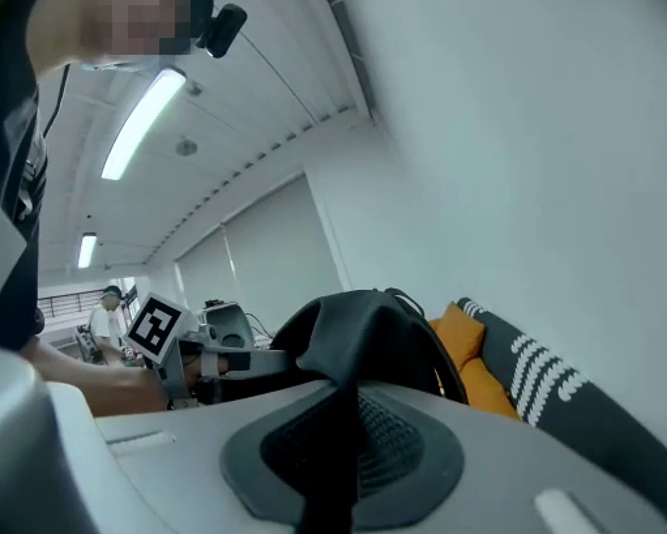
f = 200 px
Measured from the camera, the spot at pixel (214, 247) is 3.08m away.
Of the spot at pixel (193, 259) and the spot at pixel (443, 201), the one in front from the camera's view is the spot at pixel (443, 201).
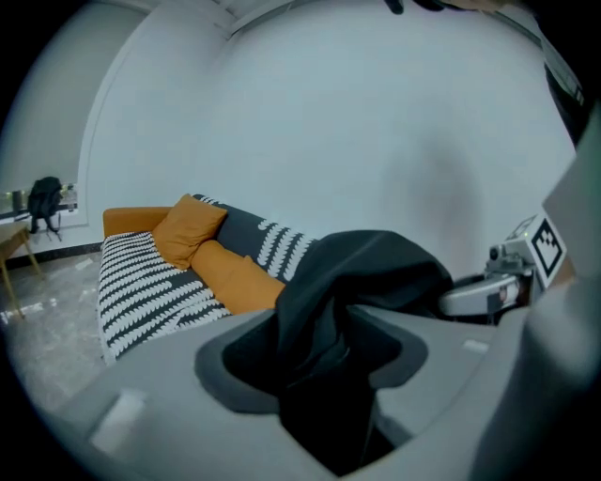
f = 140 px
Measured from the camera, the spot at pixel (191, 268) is 0.52m away.
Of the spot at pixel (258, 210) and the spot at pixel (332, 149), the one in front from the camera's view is the spot at pixel (332, 149).
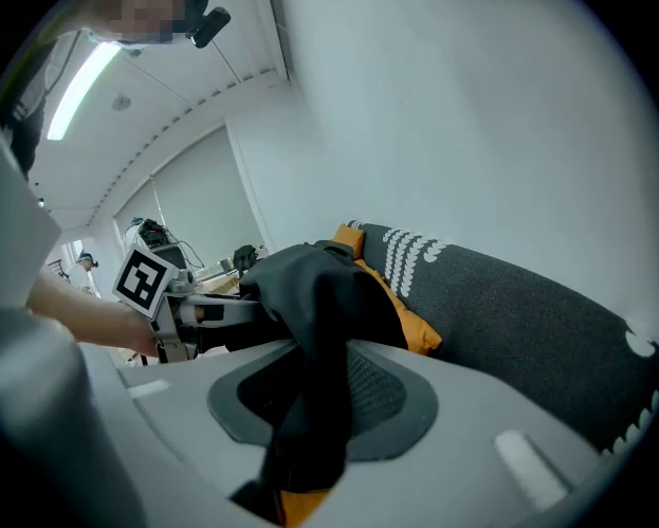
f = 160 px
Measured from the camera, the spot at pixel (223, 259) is 2.16m away.
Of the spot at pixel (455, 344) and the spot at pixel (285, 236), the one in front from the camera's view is the spot at pixel (455, 344).
